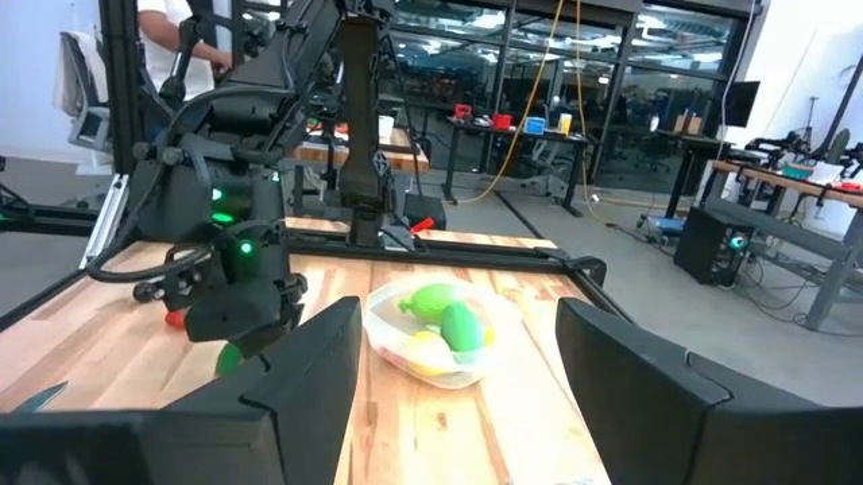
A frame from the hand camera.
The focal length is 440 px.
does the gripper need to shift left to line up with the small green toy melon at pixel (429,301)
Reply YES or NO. YES
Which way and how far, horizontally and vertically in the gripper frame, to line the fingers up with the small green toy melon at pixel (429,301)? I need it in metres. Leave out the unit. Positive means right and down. (-0.01, 0.20)
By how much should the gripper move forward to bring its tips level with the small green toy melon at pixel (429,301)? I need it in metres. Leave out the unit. 0.38
